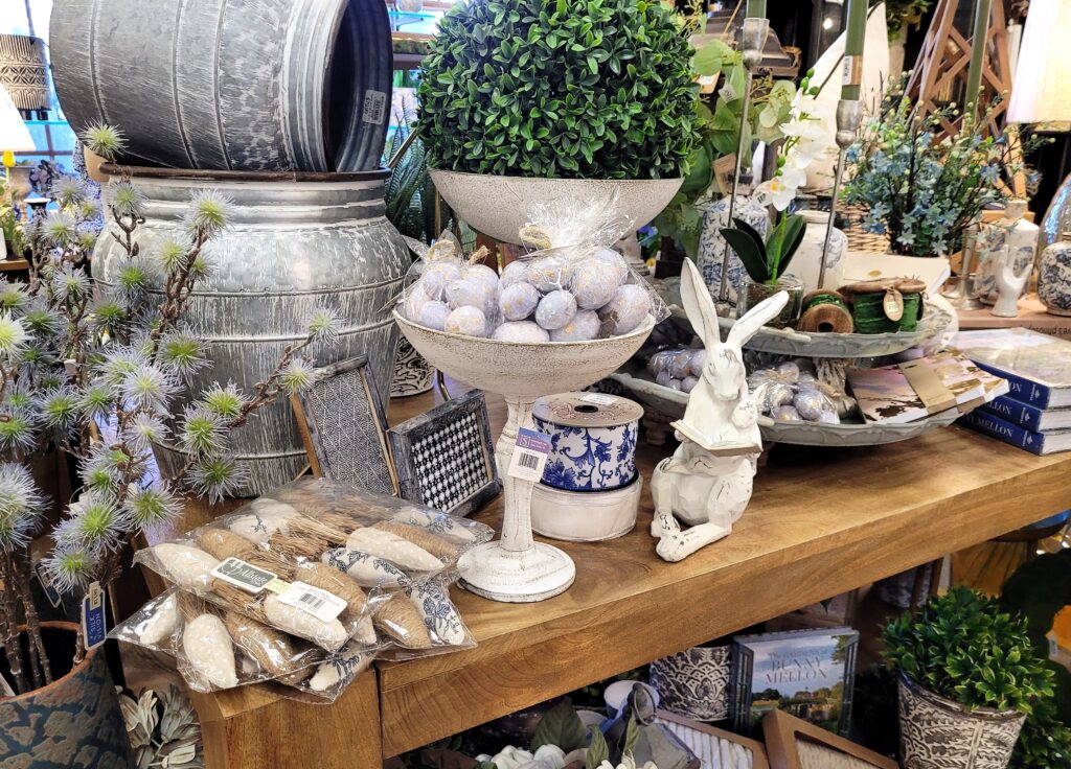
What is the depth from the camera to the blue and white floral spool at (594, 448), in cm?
85.6
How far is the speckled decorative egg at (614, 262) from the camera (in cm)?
69.7
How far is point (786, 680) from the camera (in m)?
1.21
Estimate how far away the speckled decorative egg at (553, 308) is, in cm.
64.6
